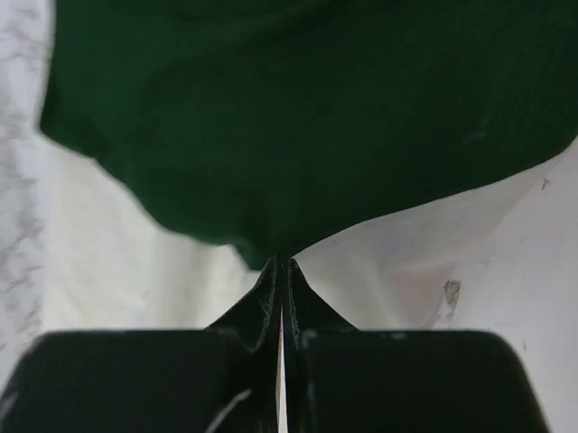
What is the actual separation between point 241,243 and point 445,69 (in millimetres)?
119

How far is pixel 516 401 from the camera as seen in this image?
30mm

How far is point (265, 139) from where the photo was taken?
0.539ft

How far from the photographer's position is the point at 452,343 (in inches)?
1.31

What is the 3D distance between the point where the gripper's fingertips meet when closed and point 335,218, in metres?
0.036

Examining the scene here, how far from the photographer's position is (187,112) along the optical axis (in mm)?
171

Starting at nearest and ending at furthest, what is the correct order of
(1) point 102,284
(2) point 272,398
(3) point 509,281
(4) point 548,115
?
(2) point 272,398, (4) point 548,115, (3) point 509,281, (1) point 102,284

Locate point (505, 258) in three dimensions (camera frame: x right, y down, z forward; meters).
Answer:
(0.098, 0.018, 0.157)

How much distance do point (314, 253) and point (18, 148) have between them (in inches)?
7.77

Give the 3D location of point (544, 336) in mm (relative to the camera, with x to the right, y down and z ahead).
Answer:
(118, 55, 161)

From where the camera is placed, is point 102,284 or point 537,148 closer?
point 537,148

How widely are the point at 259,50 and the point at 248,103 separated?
0.075ft

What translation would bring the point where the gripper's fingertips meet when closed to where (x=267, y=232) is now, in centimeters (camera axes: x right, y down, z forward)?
(-0.8, -1.3, 2.5)

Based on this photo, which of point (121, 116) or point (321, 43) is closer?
point (321, 43)

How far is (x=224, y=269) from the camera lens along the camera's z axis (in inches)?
7.73

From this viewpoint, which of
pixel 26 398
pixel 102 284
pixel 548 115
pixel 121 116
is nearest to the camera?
pixel 26 398

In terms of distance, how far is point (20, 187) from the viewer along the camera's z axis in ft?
0.744

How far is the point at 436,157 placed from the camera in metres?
0.150

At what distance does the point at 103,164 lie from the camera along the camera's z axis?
0.195m

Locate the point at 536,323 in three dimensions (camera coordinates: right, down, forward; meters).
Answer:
(0.114, 0.049, 0.160)

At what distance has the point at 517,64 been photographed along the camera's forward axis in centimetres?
13.3

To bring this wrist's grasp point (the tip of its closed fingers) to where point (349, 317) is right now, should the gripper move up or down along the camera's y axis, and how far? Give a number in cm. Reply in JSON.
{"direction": "down", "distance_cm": 3.2}

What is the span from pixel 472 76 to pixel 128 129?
0.161 m

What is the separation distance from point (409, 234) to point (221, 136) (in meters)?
0.100

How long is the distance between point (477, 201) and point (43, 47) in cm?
23.7

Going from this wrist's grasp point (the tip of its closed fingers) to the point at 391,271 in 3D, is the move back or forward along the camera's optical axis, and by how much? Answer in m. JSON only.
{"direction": "forward", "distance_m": 0.023}

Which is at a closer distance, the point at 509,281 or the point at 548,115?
the point at 548,115
